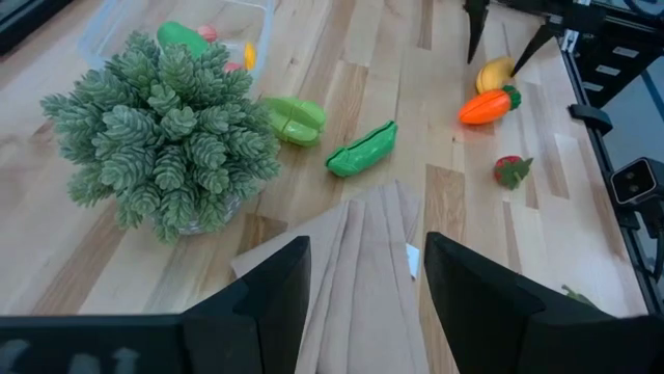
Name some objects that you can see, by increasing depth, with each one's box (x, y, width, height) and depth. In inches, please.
1. green potted plant: [42, 32, 237, 211], 8.2 in
2. beige cloth: [231, 182, 197, 192], 10.5 in
3. green toy cucumber: [326, 121, 71, 56], 13.7 in
4. green toy cucumber: [264, 98, 62, 48], 13.7 in
5. green toy cucumber: [157, 21, 52, 37], 14.4 in
6. red toy strawberry: [494, 156, 39, 34], 14.6 in
7. orange toy carrot: [459, 85, 62, 40], 16.4 in

